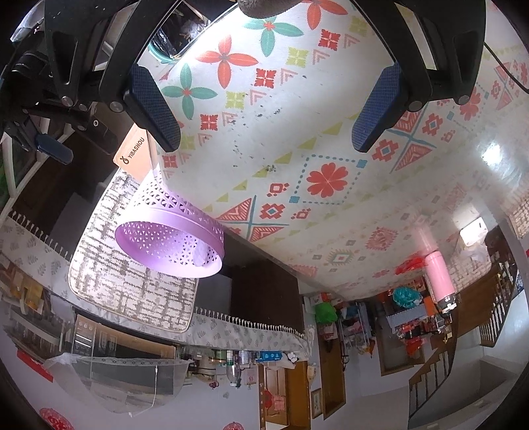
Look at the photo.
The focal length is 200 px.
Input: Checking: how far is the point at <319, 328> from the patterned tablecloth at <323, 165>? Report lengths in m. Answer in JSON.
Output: {"result_m": 3.51}
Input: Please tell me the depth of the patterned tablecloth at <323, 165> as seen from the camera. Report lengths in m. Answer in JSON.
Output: {"result_m": 0.22}
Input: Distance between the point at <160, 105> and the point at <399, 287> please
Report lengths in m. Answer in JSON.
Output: {"result_m": 2.80}
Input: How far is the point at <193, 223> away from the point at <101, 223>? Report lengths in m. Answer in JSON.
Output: {"result_m": 0.40}
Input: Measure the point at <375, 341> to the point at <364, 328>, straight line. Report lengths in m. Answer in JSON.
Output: {"result_m": 1.09}
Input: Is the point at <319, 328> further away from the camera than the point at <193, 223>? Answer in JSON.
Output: {"result": true}
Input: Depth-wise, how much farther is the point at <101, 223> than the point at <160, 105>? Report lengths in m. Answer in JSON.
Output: {"result_m": 0.36}
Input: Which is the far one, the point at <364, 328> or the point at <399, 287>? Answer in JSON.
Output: {"result": "point at <364, 328>"}
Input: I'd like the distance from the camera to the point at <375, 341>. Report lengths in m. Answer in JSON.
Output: {"result_m": 3.48}
